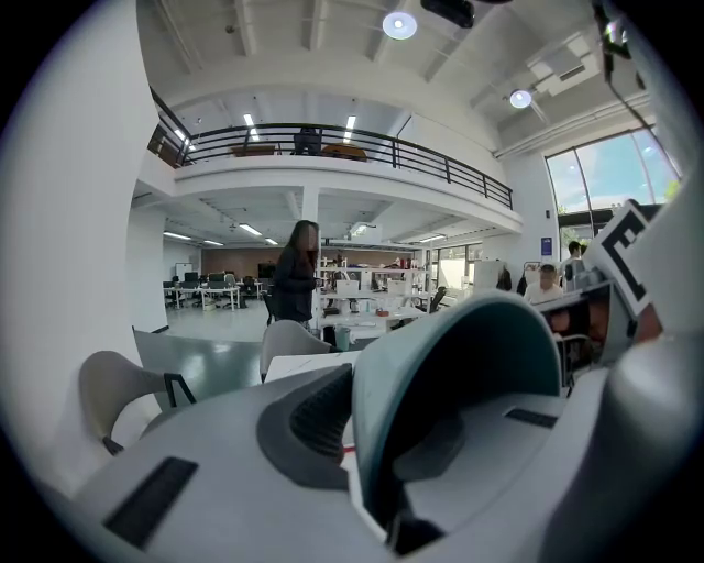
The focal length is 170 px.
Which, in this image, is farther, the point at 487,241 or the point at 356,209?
the point at 487,241

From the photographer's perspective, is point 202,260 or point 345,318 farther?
point 202,260

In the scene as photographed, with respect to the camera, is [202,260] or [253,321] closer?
[253,321]

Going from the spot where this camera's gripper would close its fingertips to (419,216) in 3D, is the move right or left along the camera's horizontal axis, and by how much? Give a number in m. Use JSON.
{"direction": "right", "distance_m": 1.718}

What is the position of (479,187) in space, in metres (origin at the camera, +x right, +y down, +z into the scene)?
(3.094, -2.334, 3.106)

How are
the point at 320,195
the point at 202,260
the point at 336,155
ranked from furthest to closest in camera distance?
the point at 202,260 > the point at 320,195 > the point at 336,155

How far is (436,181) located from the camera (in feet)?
8.279

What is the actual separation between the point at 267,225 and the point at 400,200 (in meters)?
4.064

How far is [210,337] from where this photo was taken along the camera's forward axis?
8.386ft

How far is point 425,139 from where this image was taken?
2933 mm

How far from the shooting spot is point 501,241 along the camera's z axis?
12.522 ft

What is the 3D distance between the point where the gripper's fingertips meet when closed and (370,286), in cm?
746.3

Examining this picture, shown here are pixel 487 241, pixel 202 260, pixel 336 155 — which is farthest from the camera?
pixel 202 260

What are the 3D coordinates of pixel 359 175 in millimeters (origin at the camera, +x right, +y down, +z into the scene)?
(120, -1704, 2339)

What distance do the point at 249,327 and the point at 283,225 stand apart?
3138mm

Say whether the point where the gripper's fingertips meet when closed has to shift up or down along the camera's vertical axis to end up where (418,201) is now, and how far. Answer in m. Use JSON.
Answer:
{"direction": "up", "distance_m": 1.462}

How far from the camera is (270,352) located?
33.99 inches

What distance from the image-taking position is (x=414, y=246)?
2684mm

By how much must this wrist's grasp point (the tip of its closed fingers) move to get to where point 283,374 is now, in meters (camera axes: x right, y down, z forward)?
(-0.268, 0.294, 0.449)

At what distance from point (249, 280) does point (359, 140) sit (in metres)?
5.925

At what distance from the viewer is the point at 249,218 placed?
3.980 m

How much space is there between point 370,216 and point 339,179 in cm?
189.0

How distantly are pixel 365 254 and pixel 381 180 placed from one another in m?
4.188

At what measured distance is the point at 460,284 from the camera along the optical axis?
5.528 meters

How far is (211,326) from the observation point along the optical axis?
10.275ft

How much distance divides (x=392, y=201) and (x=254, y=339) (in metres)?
3.520

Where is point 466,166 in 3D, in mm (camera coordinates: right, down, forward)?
(2684, -2724, 2920)
